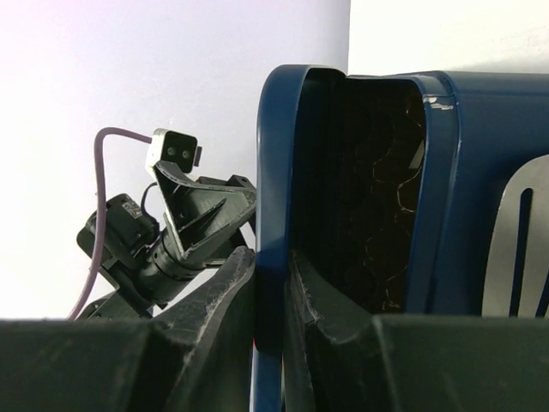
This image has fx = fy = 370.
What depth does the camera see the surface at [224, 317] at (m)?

About 0.076 metres from the camera.

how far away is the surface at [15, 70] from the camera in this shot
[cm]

The depth is 57.3 centimetres.

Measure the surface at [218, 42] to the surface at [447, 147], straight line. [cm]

roughly 53.0 centimetres

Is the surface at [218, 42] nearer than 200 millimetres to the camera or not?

no

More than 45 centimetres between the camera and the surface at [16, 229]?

yes

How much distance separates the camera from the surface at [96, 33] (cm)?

About 56.1 centimetres from the camera.

